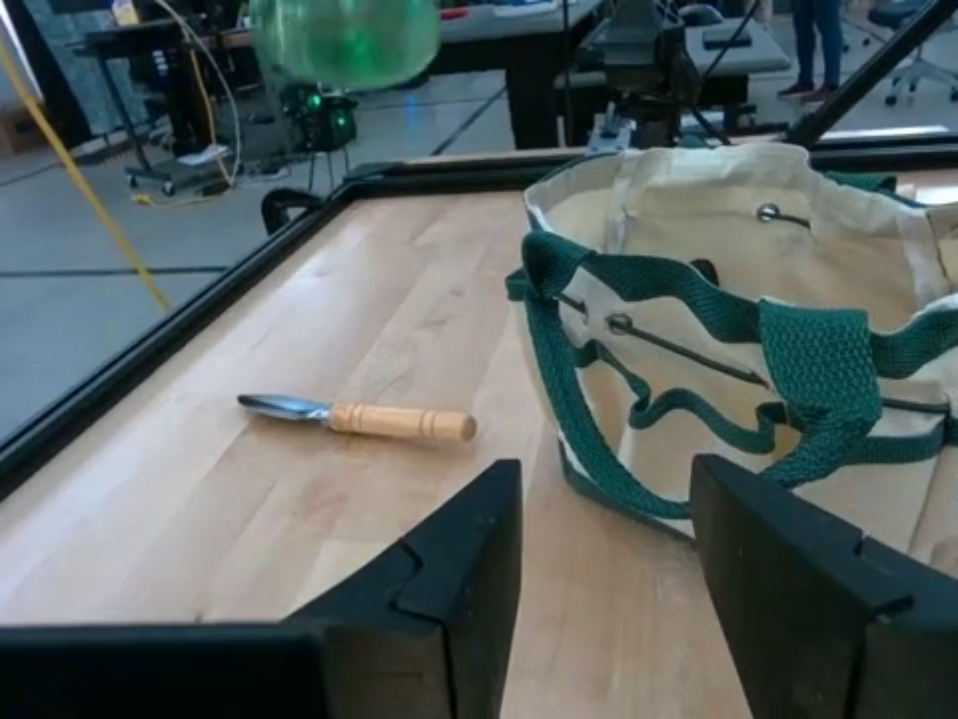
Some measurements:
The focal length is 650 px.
What is the lateral distance, with direction, from the gripper tips to the bag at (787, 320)? Round it. Reply in plain English.
Lining my fingers up with the bag takes a sideways move of 2 inches right.
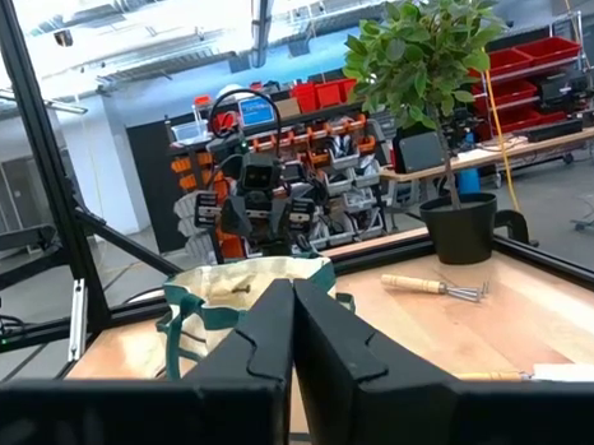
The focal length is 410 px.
What is the lateral distance, with direction, from the gripper tips to the bag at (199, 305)? Round it. Reply in plain English.
Lining my fingers up with the bag takes a sideways move of 2 inches left.
